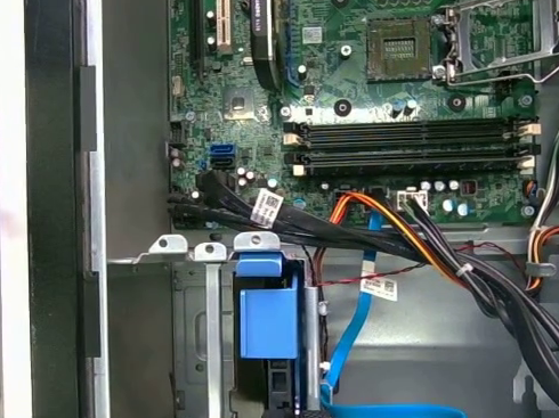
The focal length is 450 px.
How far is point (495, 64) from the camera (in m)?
0.288
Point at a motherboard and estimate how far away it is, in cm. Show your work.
Position in the image: (318, 89)
Endpoints: (171, 101), (536, 101)
Size in pixels = 536 - 171 = 365 px
Physical size ≈ 24.5 cm
Depth = focal length * physical size / size in pixels = 450 * 24.5 / 365 = 30.2 cm
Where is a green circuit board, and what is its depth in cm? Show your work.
Position in the image: (331, 15)
Endpoints: (171, 101), (536, 101)
Size in pixels = 536 - 171 = 365 px
Physical size ≈ 24.5 cm
Depth = focal length * physical size / size in pixels = 450 * 24.5 / 365 = 30.2 cm
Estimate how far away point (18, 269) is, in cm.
35.2
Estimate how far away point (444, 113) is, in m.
0.300
